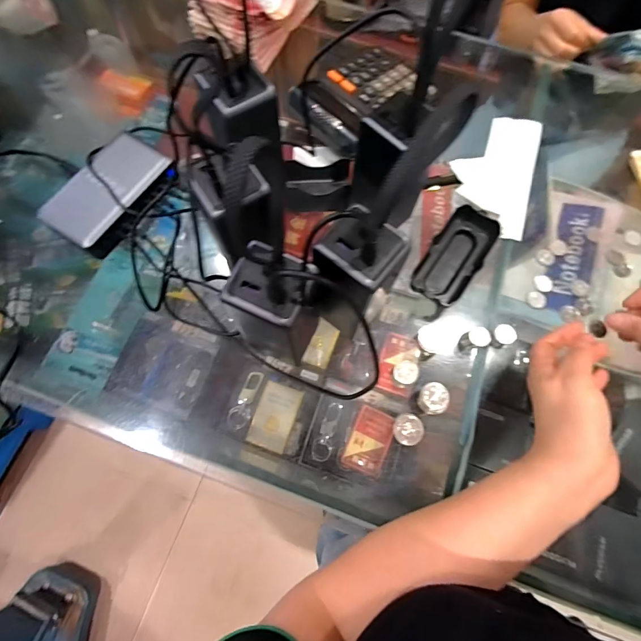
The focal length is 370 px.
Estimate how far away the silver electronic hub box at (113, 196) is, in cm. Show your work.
Opposite edges: (147, 144), (67, 240)
True size ≈ 12.8 cm
Size in the image = √((147 − 67)² + (240 − 144)²) = 125 px
Depth = focal length × true size ÷ size in the image = 370 × 12.8 ÷ 125 = 37.9 cm
